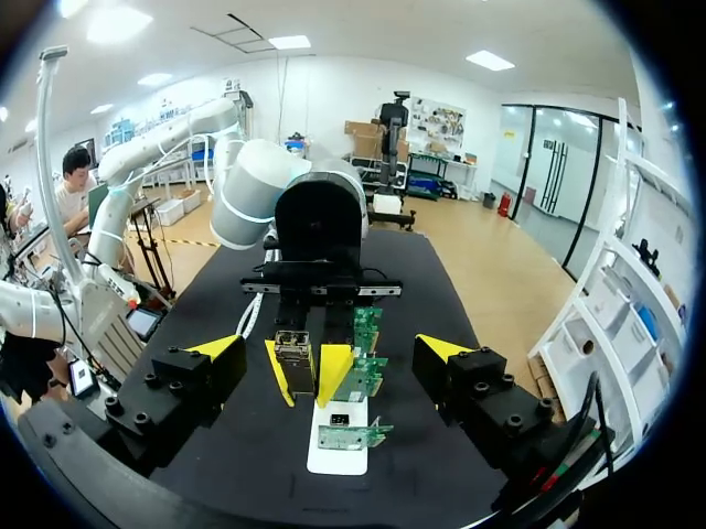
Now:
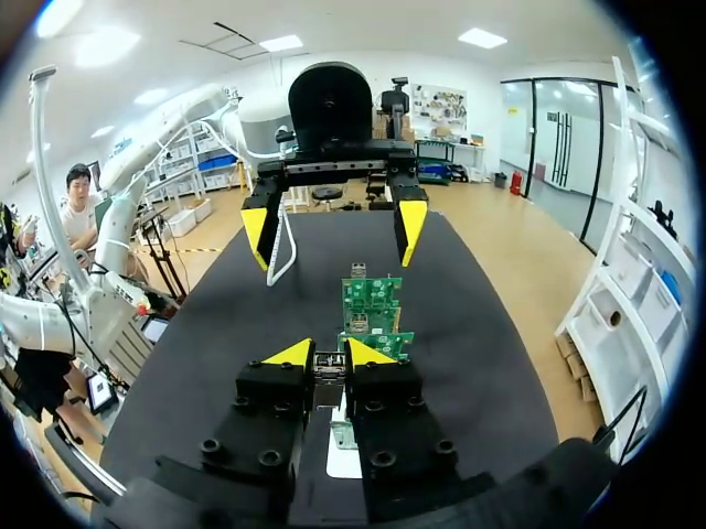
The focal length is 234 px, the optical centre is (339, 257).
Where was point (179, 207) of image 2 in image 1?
[168, 195]
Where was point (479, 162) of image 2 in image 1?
[470, 180]
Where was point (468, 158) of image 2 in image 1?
[459, 175]
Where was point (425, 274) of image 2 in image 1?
[403, 297]
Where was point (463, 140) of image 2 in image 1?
[457, 158]
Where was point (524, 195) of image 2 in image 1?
[511, 217]
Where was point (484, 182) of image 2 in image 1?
[473, 200]
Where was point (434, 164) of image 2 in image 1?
[424, 179]
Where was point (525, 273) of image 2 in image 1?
[503, 295]
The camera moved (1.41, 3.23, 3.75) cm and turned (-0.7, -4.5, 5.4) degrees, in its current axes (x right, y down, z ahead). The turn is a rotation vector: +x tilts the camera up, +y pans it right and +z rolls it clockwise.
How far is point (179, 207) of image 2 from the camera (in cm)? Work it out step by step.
In image 1: (168, 195)
Lens distortion: too large to triangulate
Depth: about 290.8 cm
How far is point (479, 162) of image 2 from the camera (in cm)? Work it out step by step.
In image 1: (470, 180)
Lens distortion: too large to triangulate
Depth: about 377.5 cm
